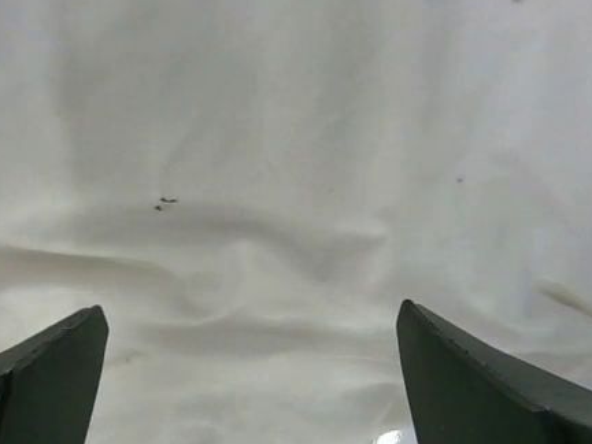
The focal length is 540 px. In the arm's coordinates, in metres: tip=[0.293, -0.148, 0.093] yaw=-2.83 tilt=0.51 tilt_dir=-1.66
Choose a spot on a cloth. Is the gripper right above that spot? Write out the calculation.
Cloth: pixel (241, 136)
Spot straight below the gripper: (207, 217)
Gap right in the image ≈ 0.015 m
Gap up in the image ≈ 0.034 m
Image right, in the arm's axes = (cos(yaw), sin(yaw)) = (cos(-2.83), sin(-2.83)) = (-0.952, -0.307)
Image up, in the arm's axes = (-sin(yaw), cos(yaw)) = (0.307, -0.952)
Move = gap right · image right + gap up · image up = 0.015 · (-0.952, -0.307) + 0.034 · (0.307, -0.952) = (-0.004, -0.037) m
New position = tip + move = (0.293, -0.148) + (-0.004, -0.037) = (0.289, -0.185) m
Distance to move = √((-0.004)² + (-0.037)²) = 0.037 m
Lined up (within 0.02 m)? 0.037 ≥ 0.02, so no
